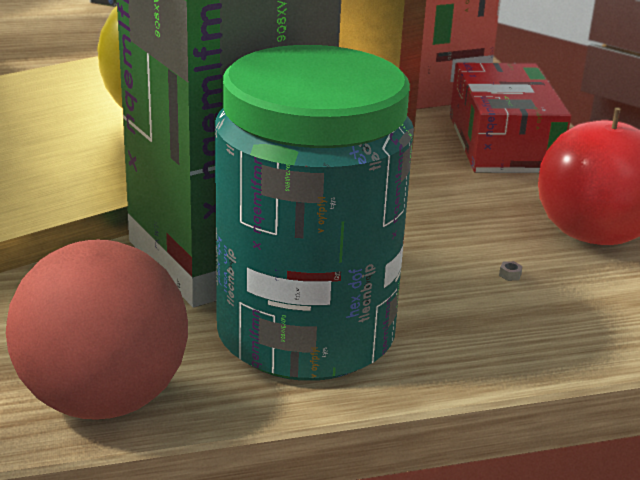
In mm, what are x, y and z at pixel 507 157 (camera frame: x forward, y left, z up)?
(610, -105, 46)

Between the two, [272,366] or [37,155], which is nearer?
[272,366]

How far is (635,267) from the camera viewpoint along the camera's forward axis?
52.9 centimetres

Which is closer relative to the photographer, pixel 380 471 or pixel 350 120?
pixel 350 120

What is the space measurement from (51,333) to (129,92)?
5.76 inches

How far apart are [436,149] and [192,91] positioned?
240 millimetres

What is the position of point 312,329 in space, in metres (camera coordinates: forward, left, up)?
(0.420, 0.003, -0.035)

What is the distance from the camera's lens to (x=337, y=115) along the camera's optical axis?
1.246ft

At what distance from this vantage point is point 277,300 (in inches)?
16.35

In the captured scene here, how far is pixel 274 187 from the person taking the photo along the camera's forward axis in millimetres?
392

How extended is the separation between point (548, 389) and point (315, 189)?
133 mm

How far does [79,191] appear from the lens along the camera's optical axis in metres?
0.54

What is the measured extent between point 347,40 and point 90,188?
0.18 meters

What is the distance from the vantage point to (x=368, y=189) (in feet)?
1.30

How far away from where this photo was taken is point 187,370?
442 mm

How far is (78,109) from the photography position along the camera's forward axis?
62.9cm
